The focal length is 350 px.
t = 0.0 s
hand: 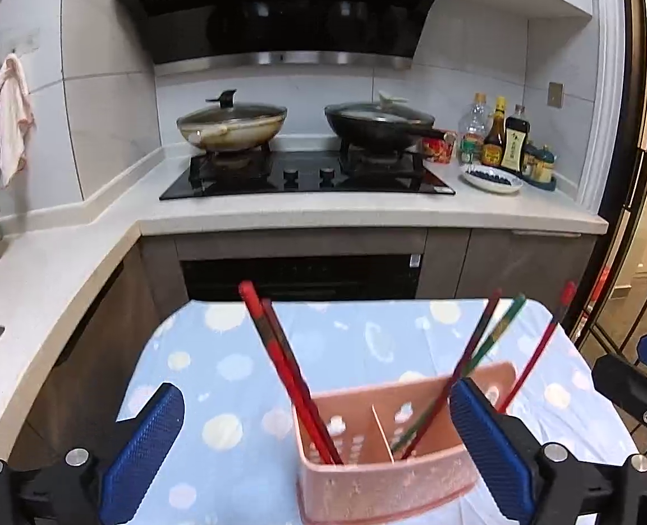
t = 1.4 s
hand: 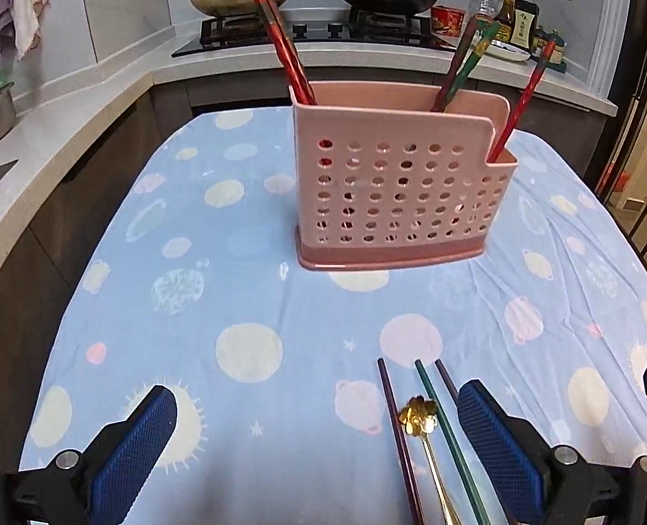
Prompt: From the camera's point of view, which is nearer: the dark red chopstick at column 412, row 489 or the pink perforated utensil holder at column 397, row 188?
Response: The dark red chopstick

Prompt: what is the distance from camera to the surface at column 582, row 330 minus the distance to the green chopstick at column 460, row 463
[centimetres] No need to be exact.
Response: 7cm

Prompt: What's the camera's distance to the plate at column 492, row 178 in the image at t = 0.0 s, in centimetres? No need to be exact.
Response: 93cm

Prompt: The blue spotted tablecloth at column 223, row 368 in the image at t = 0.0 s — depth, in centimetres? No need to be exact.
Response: 42cm

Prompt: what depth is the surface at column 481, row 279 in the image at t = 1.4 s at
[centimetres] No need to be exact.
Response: 29cm

